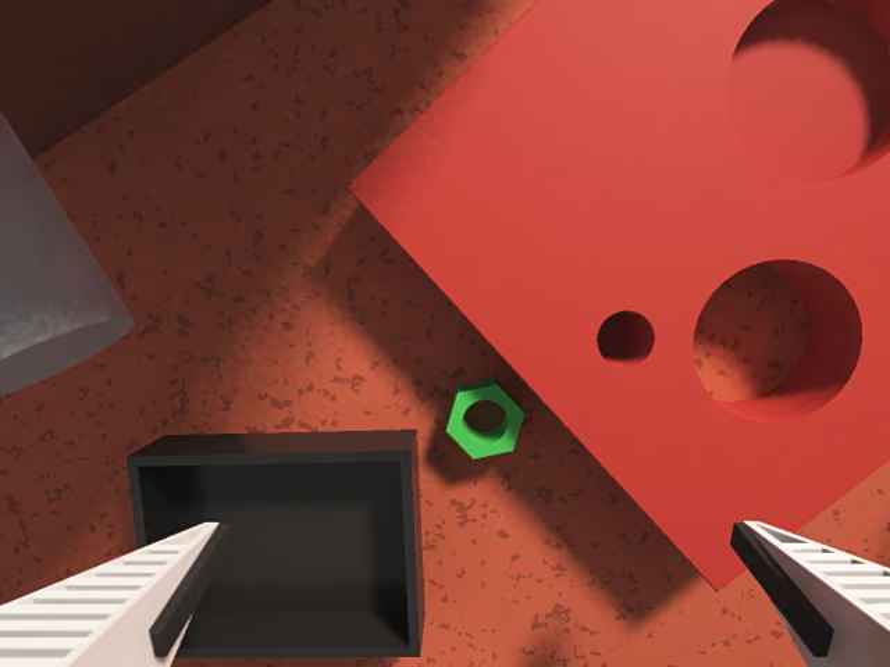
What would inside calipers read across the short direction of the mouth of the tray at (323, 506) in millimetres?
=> 54
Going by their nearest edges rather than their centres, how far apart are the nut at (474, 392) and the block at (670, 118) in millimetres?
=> 6
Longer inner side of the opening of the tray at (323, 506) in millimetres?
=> 72
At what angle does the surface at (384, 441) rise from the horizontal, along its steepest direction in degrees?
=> 90
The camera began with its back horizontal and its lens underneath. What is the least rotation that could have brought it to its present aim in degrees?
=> 8
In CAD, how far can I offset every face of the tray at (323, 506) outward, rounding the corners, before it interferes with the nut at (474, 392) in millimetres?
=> 10
